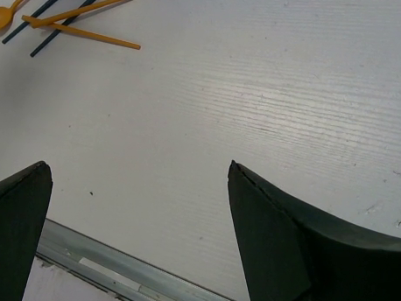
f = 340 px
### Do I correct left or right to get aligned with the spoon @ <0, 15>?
Left, judging by the image.

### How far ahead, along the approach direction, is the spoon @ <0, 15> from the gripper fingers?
Roughly 14.1 inches ahead of the tips.

